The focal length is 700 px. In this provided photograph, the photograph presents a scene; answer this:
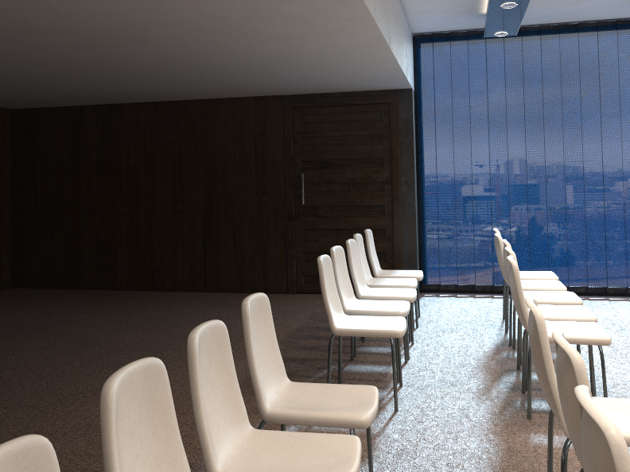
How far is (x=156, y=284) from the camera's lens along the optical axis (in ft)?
29.7

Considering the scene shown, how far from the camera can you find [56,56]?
5.54 m

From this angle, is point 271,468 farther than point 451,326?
No

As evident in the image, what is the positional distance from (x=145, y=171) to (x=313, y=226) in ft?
7.63

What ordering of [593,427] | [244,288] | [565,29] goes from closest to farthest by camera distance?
[593,427]
[565,29]
[244,288]

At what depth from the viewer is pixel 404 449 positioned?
12.4 ft

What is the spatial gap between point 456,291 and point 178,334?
3646mm

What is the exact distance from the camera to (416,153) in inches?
338

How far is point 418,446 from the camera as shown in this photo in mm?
3814

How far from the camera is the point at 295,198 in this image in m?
8.61

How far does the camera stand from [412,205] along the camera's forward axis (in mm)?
8319

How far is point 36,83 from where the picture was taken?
6.95 meters

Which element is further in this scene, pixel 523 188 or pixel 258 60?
pixel 523 188

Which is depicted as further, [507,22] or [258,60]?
[507,22]

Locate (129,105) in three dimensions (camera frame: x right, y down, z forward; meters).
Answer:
(-2.44, -1.71, 8.92)

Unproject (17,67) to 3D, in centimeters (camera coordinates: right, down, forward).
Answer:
(-265, -150, 597)

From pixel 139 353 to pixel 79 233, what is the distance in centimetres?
391

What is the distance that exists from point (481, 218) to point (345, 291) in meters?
3.56

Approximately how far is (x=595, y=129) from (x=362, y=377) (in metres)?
4.68

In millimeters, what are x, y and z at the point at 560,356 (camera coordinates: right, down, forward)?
(747, 362, 2231)

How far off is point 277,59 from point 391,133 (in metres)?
2.62

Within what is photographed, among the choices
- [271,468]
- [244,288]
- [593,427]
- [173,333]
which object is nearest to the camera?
[593,427]

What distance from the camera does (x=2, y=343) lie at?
621 centimetres
